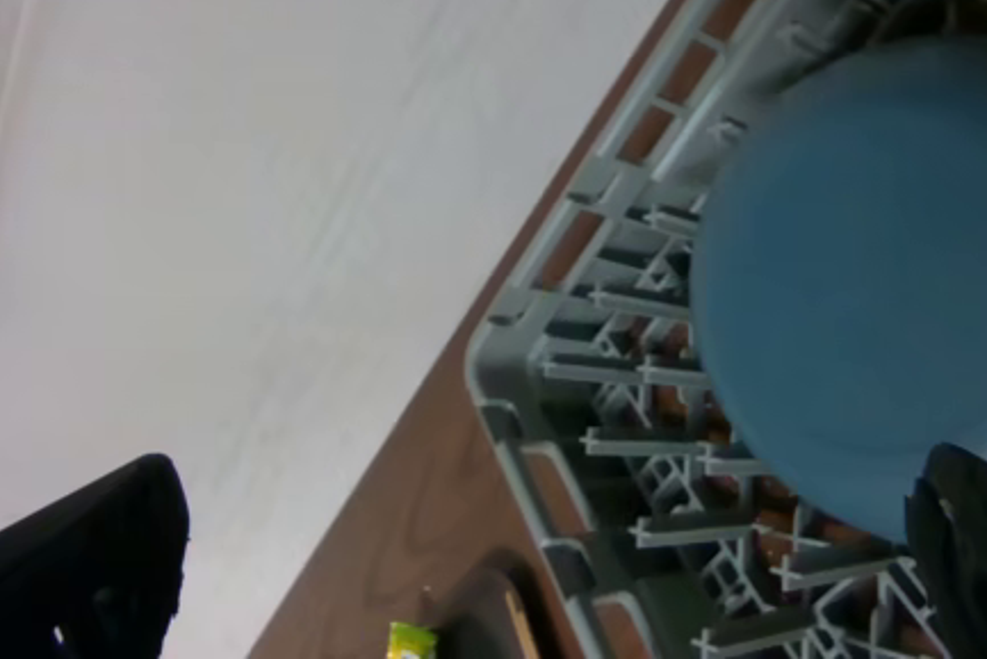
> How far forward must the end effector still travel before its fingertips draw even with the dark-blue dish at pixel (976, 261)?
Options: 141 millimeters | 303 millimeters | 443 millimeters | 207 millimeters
141 millimeters
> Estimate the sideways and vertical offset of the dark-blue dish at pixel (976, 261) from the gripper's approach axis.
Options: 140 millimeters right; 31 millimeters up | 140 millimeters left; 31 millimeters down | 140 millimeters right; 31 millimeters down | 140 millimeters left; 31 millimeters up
140 millimeters right; 31 millimeters down
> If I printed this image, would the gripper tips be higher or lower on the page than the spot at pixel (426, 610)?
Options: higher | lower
higher
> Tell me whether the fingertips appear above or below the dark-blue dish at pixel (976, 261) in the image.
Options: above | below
below
